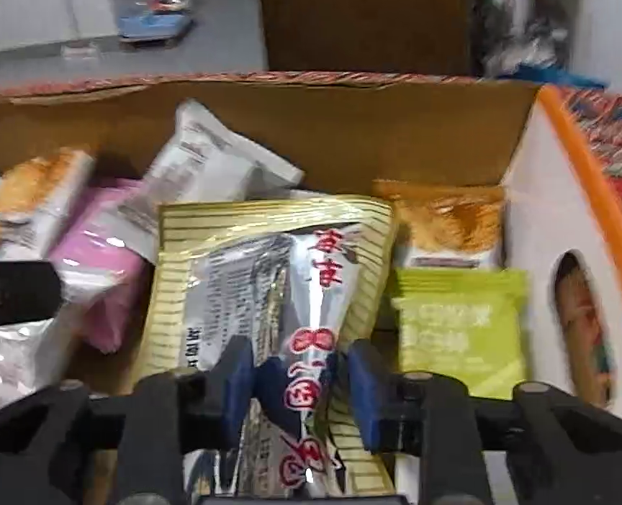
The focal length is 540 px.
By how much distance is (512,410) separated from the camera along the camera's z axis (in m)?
0.087

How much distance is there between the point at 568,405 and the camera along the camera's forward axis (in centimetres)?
8.2

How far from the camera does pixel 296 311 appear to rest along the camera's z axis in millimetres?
146

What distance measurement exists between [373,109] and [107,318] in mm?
138

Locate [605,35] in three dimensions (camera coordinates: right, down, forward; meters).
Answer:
(0.836, -0.602, 1.257)

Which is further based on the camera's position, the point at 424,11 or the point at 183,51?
the point at 183,51

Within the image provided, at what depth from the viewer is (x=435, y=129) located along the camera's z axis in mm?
223

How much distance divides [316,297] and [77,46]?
2.811 m

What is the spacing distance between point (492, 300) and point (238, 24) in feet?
8.809

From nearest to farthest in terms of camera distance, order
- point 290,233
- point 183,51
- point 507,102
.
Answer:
point 290,233 → point 507,102 → point 183,51

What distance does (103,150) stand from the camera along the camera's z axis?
24.9 centimetres

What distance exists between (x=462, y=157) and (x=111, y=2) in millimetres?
2584

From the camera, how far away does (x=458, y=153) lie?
23.0cm

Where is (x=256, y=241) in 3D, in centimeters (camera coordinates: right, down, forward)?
(-2.0, -0.4, 19.4)

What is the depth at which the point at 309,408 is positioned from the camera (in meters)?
0.121

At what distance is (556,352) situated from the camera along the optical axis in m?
0.165

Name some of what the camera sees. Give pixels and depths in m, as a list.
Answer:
- yellow-striped silver packet [273,275]: 0.167 m

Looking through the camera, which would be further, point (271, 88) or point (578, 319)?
point (271, 88)
